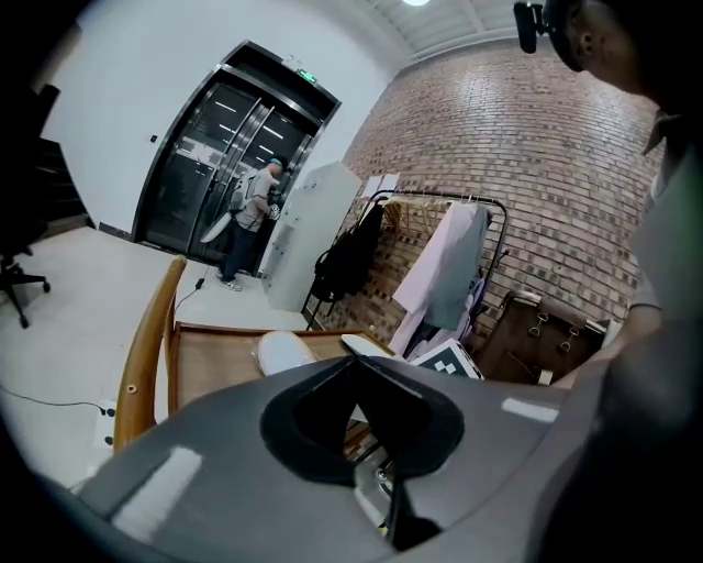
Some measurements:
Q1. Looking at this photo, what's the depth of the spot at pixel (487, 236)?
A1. 84 cm

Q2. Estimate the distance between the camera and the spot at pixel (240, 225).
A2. 158 cm

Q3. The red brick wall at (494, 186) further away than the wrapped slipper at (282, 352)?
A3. Yes

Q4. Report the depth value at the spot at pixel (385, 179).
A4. 159 cm

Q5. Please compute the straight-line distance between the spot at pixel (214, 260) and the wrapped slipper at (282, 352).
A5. 257 cm

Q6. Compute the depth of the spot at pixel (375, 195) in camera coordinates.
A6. 130 cm

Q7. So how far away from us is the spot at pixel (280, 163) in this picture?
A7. 157 cm

